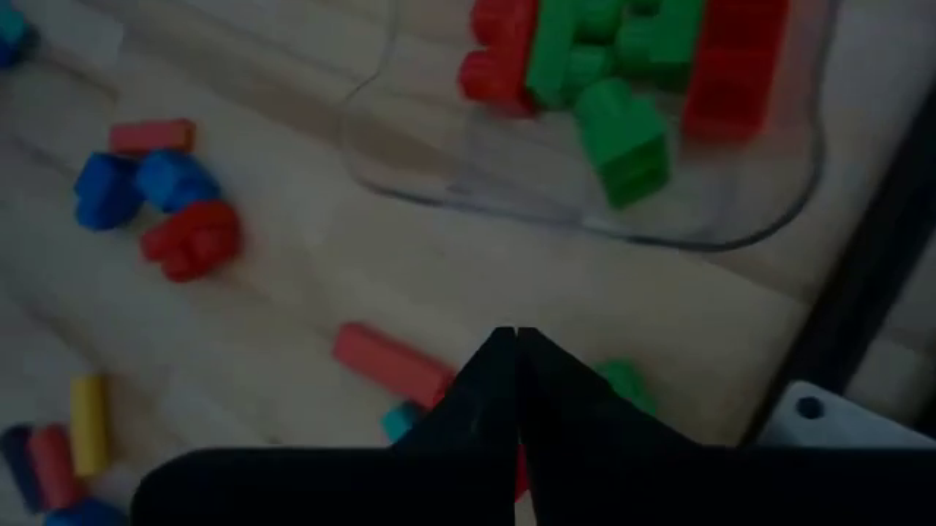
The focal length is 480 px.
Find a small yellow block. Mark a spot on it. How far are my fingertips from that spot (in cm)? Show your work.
Where the fingertips would meet: at (518, 346), depth ≈ 10.9 cm
Small yellow block: at (89, 409), depth ≈ 37.6 cm
Ahead = object depth − fingertip depth = 37.6 − 10.9 = 26.7 cm
Right of the fingertips ≈ -31.6 cm
Down from the fingertips ≈ 9.8 cm
Straight-line distance = √(ahead² + right² + down²) = √(26.7² + (-31.6)² + 9.8²) = 42.5 cm
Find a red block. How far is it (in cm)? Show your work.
Location: (411, 373)
Edge pixels: (382, 383), (401, 343)
Apparent span = √((401 − 382)² + (383 − 343)²) = 44 px
True span ≈ 2.6 cm
Distance from the camera = focal length × true span / apparent span = 480 × 2.6 / 44 = 28.4 cm
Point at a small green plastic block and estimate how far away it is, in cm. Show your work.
Location: (622, 126)
Edge pixels: (587, 155), (661, 121)
Apparent span = √((661 − 587)² + (155 − 121)²) = 81 px
True span ≈ 3.1 cm
Distance from the camera = focal length × true span / apparent span = 480 × 3.1 / 81 = 18.4 cm
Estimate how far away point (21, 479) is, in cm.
39.8
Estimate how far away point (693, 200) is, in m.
0.243
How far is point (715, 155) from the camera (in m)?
0.241
